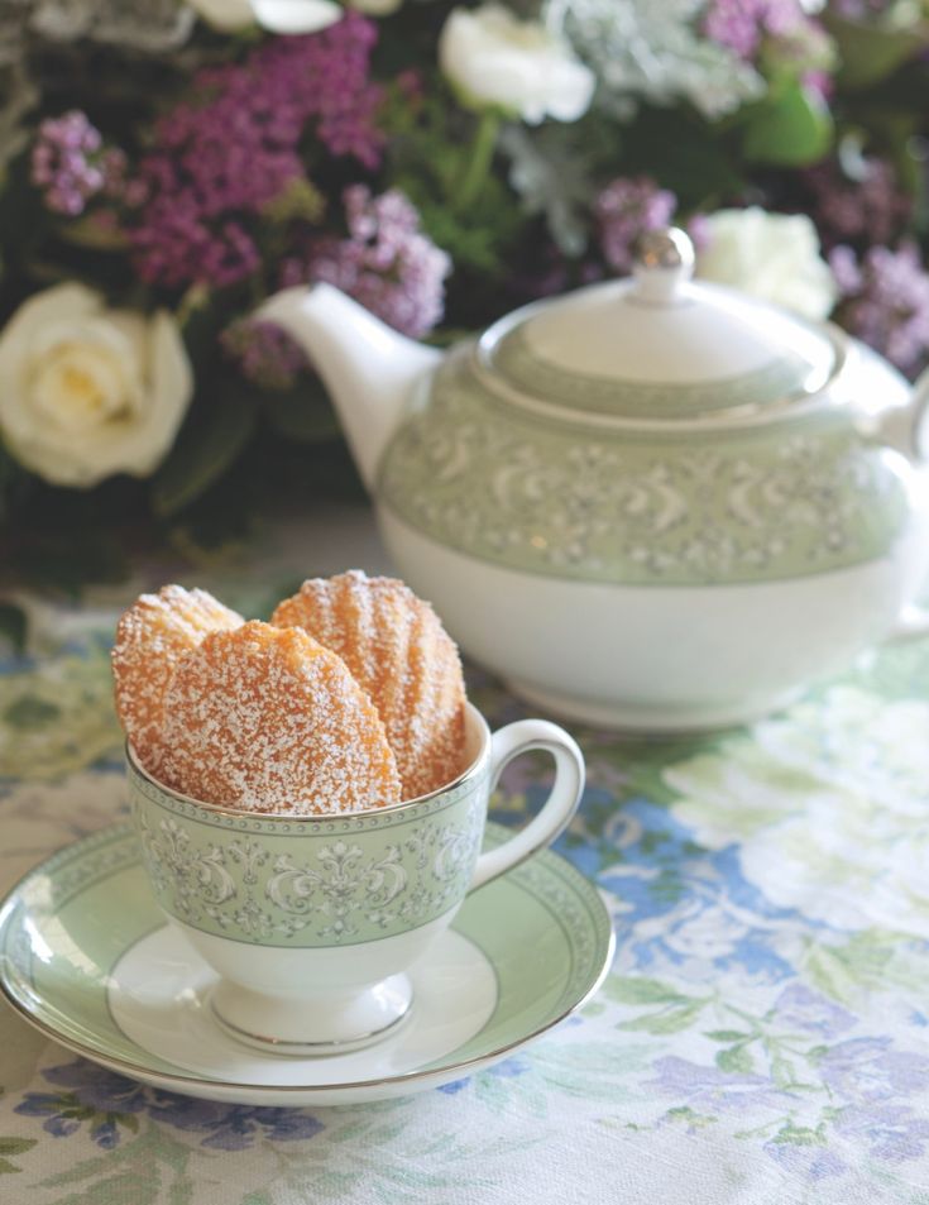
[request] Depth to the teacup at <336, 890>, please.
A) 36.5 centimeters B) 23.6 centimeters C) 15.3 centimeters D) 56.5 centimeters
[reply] D)
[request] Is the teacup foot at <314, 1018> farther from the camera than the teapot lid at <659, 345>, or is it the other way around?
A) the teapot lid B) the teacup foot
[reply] A)
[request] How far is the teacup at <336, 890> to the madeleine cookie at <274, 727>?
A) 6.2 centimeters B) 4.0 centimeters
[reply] B)
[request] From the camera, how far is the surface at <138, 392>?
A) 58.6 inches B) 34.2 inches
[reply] B)
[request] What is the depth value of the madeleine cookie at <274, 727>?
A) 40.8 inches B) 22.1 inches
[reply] B)
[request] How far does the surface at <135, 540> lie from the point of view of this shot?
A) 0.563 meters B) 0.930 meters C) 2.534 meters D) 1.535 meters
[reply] B)
